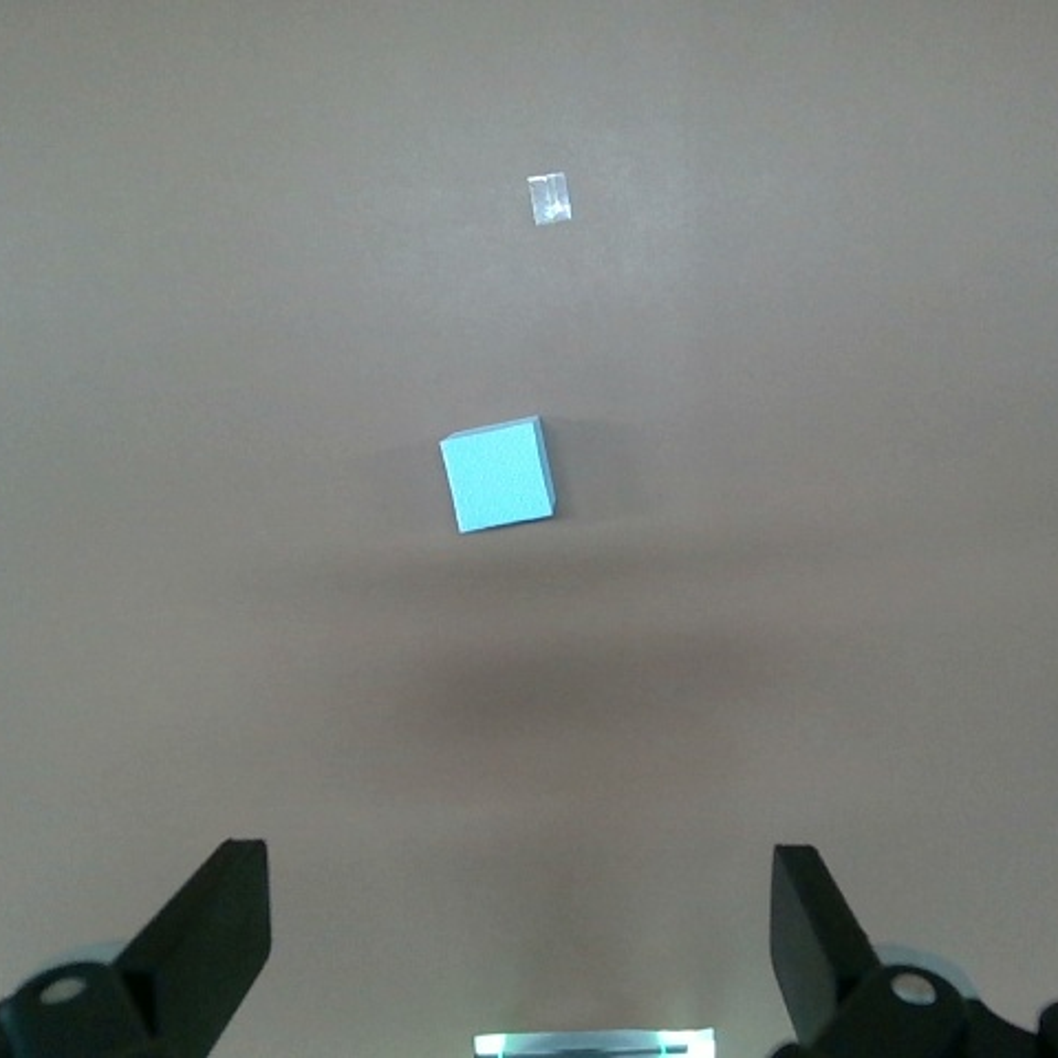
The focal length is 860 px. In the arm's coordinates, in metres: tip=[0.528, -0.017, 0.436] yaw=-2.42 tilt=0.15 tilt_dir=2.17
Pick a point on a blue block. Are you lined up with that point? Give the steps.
Blue block: pixel (499, 472)
Going straight down, the gripper lands at: (573, 478)
Error right in the picture ≈ -0.047 m
Error up in the picture ≈ 0.011 m
Picture right, in the arm's axes = (cos(yaw), sin(yaw)) = (cos(-2.42), sin(-2.42)) = (-0.751, -0.661)
Picture up, in the arm's axes = (-sin(yaw), cos(yaw)) = (0.661, -0.751)
Move = error right × picture right + error up × picture up = -0.047 × (-0.751, -0.661) + 0.011 × (0.661, -0.751) = (0.043, 0.023) m
Goal = tip + move = (0.528, -0.017) + (0.043, 0.023) = (0.571, 0.006) m
Distance to move = √(0.043² + 0.023²) = 0.049 m
Lined up (within 0.02 m)? 0.049 ≥ 0.02, so no
